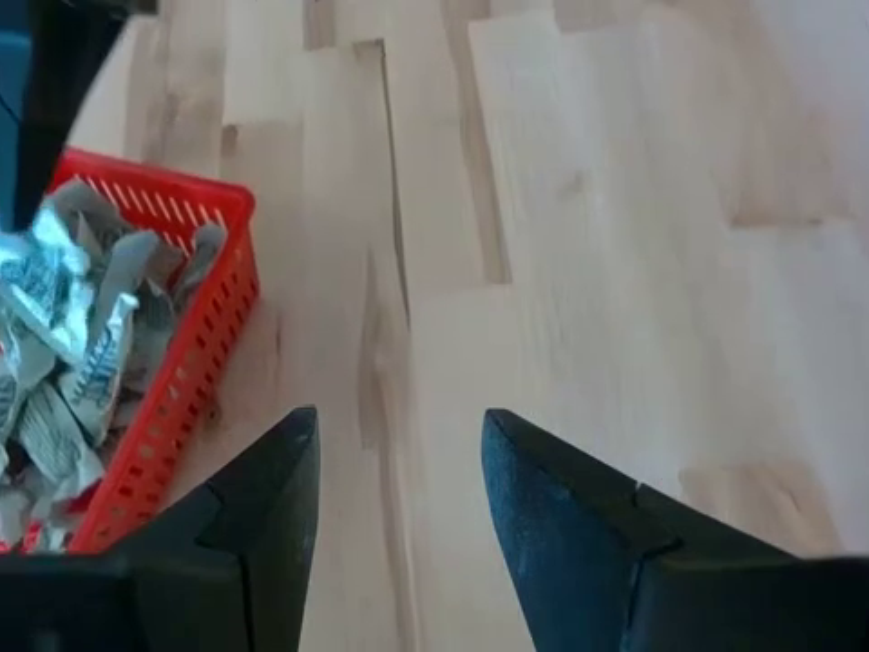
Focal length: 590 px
the basket at [200, 326] left/right from fingers (cm; use signs: + is right):
-6
